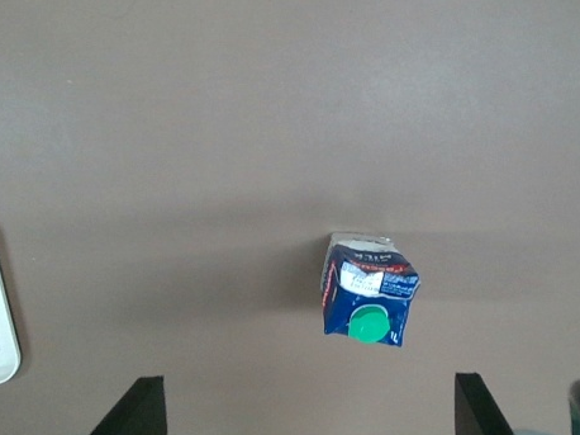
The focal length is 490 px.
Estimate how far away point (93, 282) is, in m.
0.607
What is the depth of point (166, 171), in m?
0.589
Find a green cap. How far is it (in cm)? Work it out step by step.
Position in the image: (369, 325)
Edges: (350, 324), (389, 324)
Size in pixels = 389 - 350 = 39 px
Actual size: about 3.2 cm
Depth = focal length * actual size / size in pixels = 490 * 3.2 / 39 = 40.2 cm
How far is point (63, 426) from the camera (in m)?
0.633
